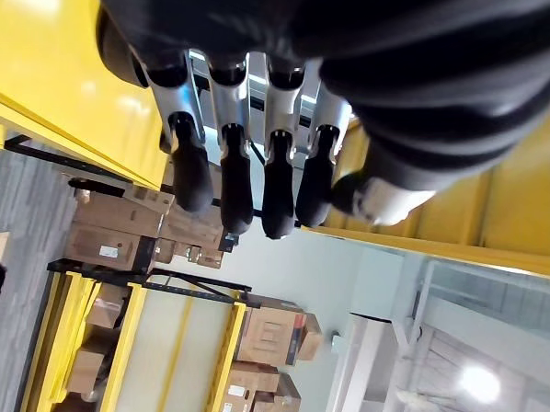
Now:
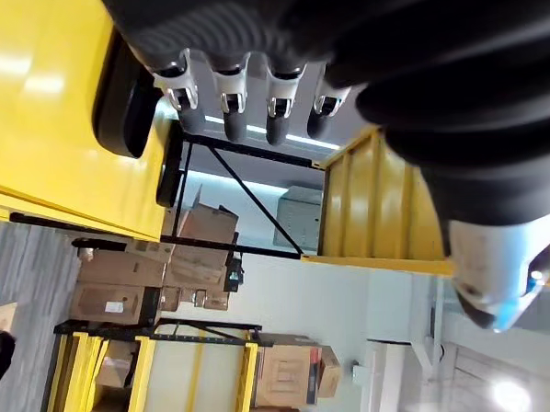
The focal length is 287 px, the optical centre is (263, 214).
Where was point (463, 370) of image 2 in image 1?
[436, 352]
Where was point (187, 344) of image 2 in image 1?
[177, 296]
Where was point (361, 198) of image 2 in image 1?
hidden
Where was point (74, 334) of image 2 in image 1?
[67, 273]
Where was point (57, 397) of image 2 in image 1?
[47, 330]
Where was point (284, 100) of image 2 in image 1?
moved
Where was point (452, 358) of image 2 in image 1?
[428, 340]
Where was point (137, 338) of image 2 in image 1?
[129, 285]
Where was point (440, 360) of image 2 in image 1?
[417, 340]
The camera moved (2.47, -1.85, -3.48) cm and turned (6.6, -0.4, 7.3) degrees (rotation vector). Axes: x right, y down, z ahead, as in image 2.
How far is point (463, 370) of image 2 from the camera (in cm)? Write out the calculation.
In image 1: (436, 352)
Lens distortion: small
With the camera's turn undone = (436, 352) rotated by (-6.6, 0.4, -7.3) degrees = (469, 370)
Parallax in x = 469 - 463 = 6 px, too small to triangulate
Estimated depth ≈ 218.5 cm
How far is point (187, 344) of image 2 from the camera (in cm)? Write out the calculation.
In image 1: (177, 296)
Lens distortion: small
With the camera's turn undone = (177, 296) rotated by (-6.6, 0.4, -7.3) degrees = (189, 344)
Parallax in x = 189 - 187 = 2 px, too small to triangulate
Estimated depth ≈ 226.0 cm
